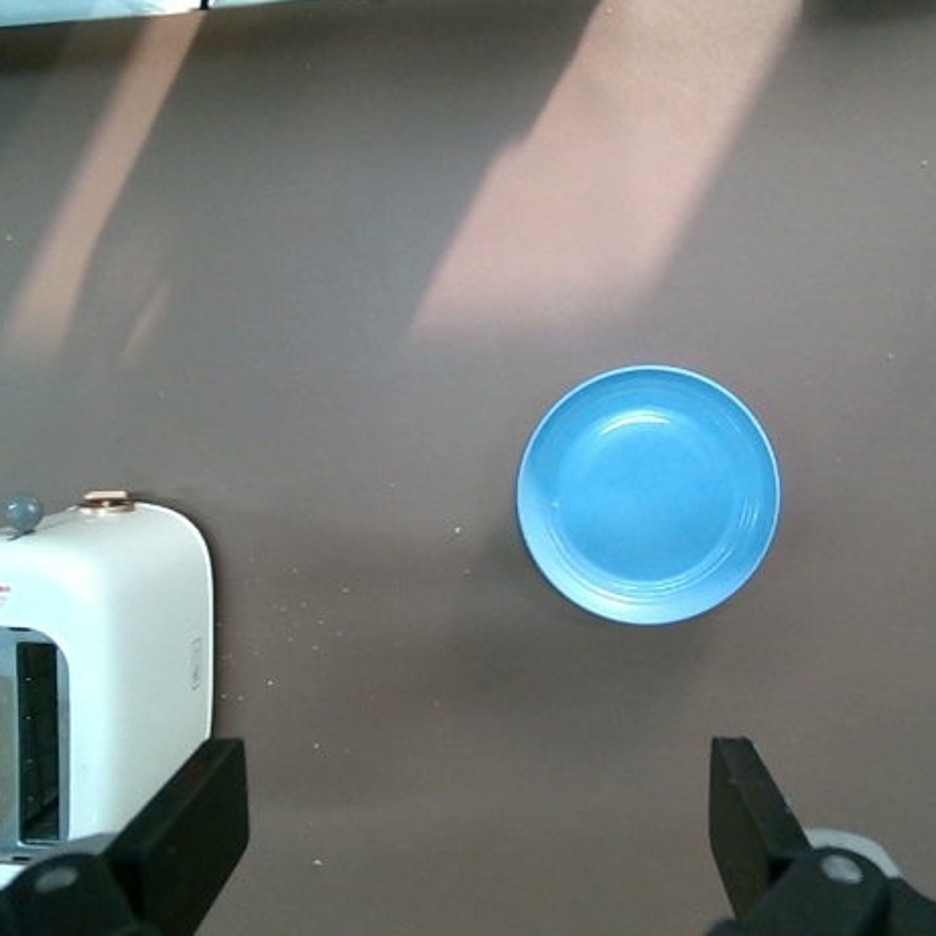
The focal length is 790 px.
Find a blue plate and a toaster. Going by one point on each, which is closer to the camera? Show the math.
Blue plate: pixel (648, 474), depth ~ 61.5 cm
Toaster: pixel (84, 606), depth ~ 47.2 cm
Comparison: 47.2 < 61.5
Answer: toaster
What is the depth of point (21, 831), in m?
0.487
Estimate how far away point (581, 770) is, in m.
0.641
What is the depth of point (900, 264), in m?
0.607
